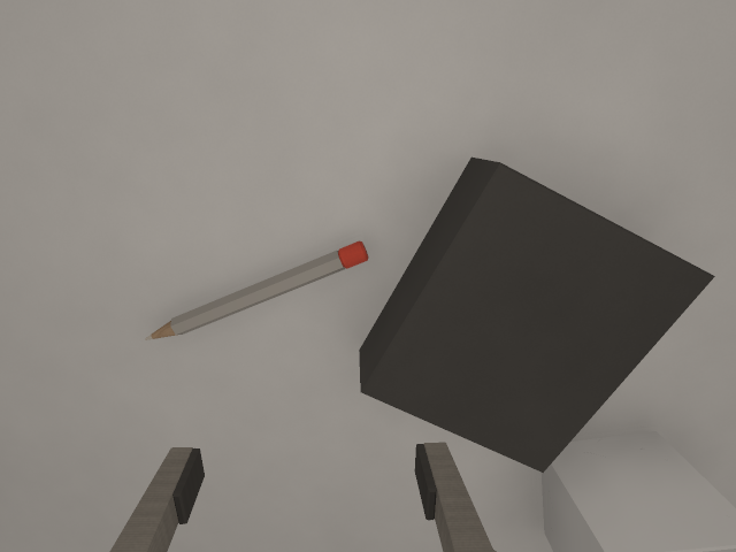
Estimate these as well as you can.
### If I'm looking through this camera, how far away is the box @ 521,315?
In camera coordinates, the box @ 521,315 has a depth of 16.2 cm.

### the pencil @ 265,290 further than 10 cm from cam
(Y/N)
Y.

### Camera distance of the spot at 423,299?
The depth at the spot at 423,299 is 15.8 cm.

### Let me know the depth of the spot at 354,10.
In this image, the depth of the spot at 354,10 is roughly 15.7 cm.

### How far from the camera would you say the spot at 85,137 is?
The spot at 85,137 appears at a camera distance of 16.7 cm.

### How far off is the pencil @ 265,290 from the box @ 521,315?
The pencil @ 265,290 lies at a distance from the box @ 521,315 of about 11.0 cm.

### Tell me how far it is between the spot at 354,10 and the spot at 600,403.
A straight line from the spot at 354,10 to the spot at 600,403 would be 18.7 cm long.

### What is the distance between the camera and the spot at 600,403?
From the lens, the spot at 600,403 is about 17.7 cm away.

